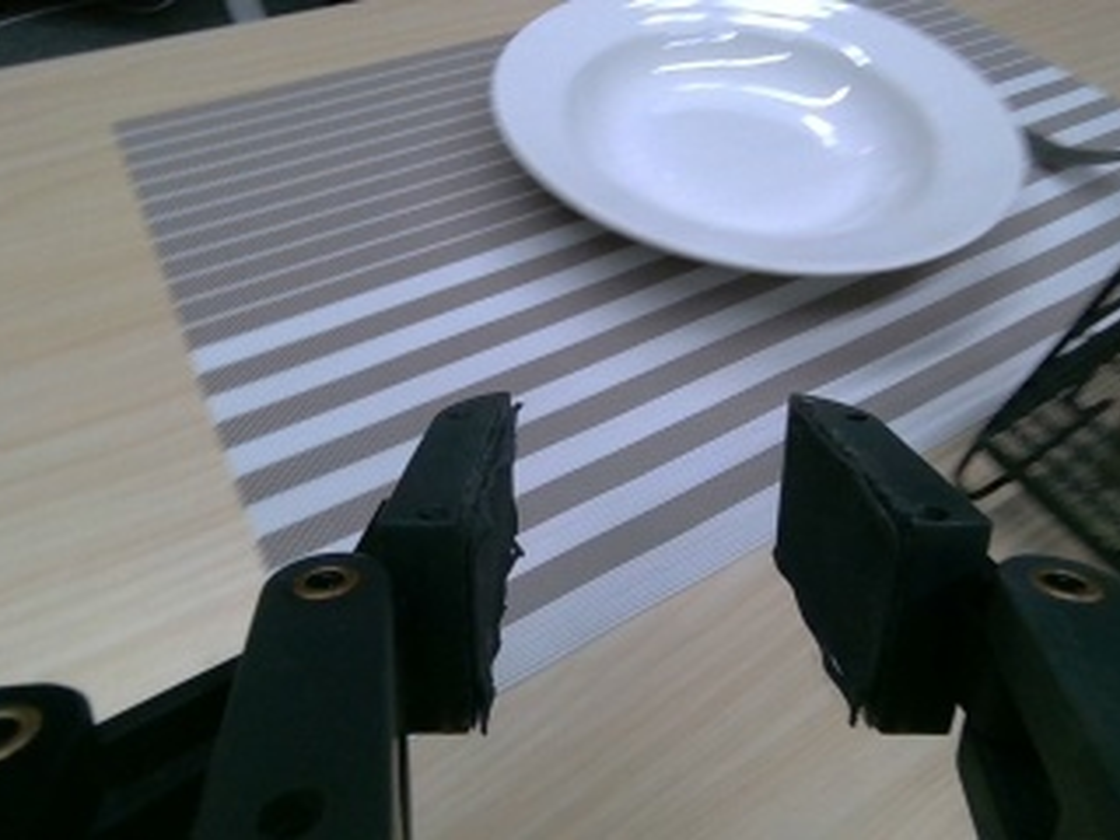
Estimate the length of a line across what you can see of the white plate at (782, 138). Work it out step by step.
True size: about 20.1 cm
Edges: (505, 138), (1016, 138)
Apparent size = 1016 - 505 = 511 px
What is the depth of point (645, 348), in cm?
26.6
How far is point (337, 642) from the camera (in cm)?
6.5
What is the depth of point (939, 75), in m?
0.331
